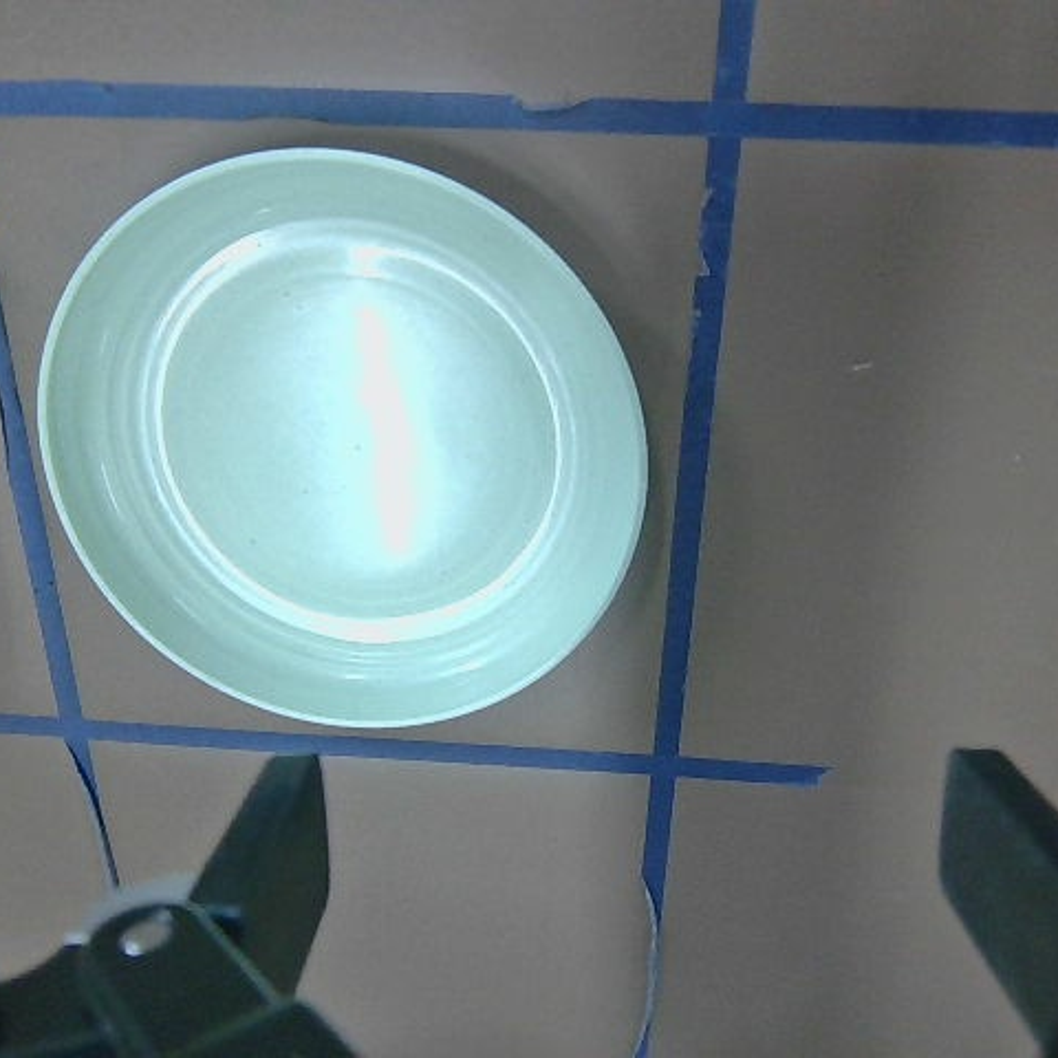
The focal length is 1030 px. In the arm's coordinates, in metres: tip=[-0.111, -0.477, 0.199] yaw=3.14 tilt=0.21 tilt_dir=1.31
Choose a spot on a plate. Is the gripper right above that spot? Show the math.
Plate: pixel (347, 452)
Spot straight below the gripper: (634, 424)
Error right in the picture ≈ -0.097 m
Error up in the picture ≈ -0.015 m
Picture right, in the arm's axes = (cos(yaw), sin(yaw)) = (cos(3.14), sin(3.14)) = (-1.000, 0.002)
Picture up, in the arm's axes = (-sin(yaw), cos(yaw)) = (-0.002, -1.000)
Move = error right × picture right + error up × picture up = -0.097 × (-1.000, 0.002) + (-0.015) × (-0.002, -1.000) = (0.097, 0.015) m
New position = tip + move = (-0.111, -0.477) + (0.097, 0.015) = (-0.014, -0.462) m
Length of the move = √(0.097² + 0.015²) = 0.098 m
Lined up (within 0.02 m)? 0.098 ≥ 0.02, so no
